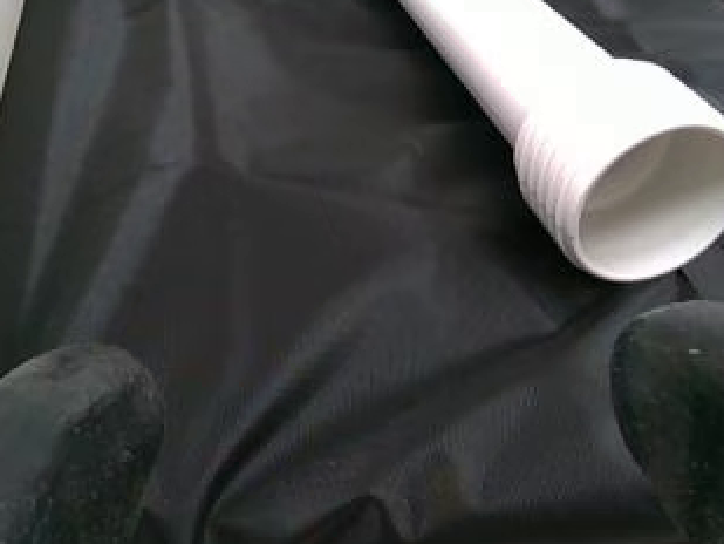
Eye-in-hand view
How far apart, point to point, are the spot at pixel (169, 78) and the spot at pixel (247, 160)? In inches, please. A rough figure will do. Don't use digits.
Two inches
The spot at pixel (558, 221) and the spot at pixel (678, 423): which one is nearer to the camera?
The spot at pixel (678, 423)
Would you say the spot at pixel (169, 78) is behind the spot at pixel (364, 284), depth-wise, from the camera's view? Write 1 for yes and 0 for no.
1
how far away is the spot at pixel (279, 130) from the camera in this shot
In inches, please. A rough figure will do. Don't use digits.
Eleven inches
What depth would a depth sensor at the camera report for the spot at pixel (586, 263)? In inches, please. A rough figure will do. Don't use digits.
Nine inches
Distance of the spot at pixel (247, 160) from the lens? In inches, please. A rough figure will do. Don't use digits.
Ten inches
